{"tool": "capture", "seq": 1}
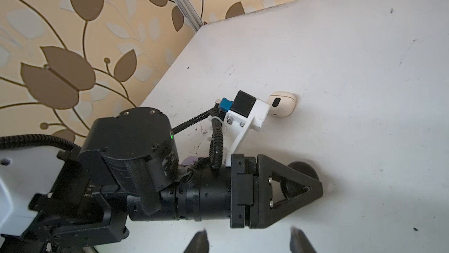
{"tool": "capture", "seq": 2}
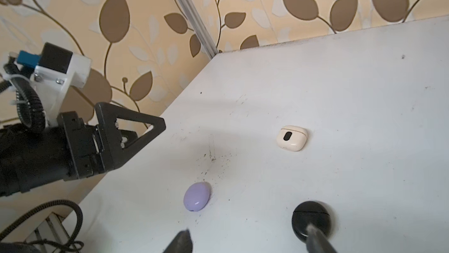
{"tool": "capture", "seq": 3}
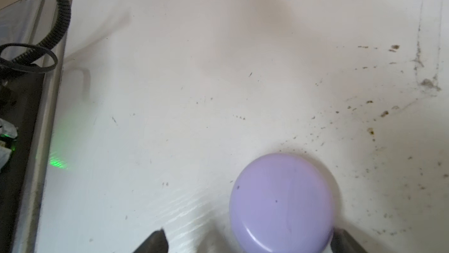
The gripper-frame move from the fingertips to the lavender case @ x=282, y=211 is 1.7 centimetres right, 1.0 centimetres up and 0.7 centimetres forward.
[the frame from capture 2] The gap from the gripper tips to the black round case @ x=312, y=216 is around 20.4 centimetres.
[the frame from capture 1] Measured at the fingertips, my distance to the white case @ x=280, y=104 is 28.8 centimetres.
